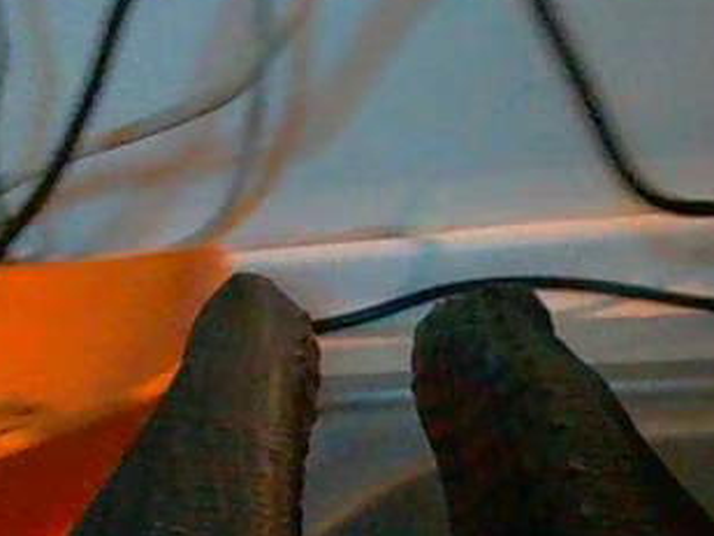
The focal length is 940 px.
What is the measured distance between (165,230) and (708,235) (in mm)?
229

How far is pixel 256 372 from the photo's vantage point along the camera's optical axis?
81mm

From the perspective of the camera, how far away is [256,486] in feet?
0.22

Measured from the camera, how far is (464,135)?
1.248 ft

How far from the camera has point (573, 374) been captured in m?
0.08

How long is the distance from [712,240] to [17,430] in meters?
0.27

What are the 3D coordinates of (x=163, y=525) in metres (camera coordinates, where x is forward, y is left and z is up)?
(0.064, 0.013, -0.018)

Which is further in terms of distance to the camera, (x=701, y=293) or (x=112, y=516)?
(x=701, y=293)

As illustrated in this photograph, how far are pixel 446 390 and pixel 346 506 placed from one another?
0.650 feet

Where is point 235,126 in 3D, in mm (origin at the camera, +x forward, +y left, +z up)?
(394, 52, 61)

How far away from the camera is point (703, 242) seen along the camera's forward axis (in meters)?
0.36

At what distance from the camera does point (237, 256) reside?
0.41m

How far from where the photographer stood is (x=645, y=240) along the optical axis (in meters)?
0.37

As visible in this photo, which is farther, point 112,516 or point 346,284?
point 346,284

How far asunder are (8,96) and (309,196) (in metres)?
0.14

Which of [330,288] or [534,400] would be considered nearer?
[534,400]

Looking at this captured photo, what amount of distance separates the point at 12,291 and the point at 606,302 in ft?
0.75

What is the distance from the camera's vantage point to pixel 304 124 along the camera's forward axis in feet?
1.28

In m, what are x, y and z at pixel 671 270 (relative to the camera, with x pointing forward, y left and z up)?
(0.366, -0.121, 0.000)

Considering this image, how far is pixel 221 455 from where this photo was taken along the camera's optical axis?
0.07 metres

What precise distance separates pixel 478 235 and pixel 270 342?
0.31m
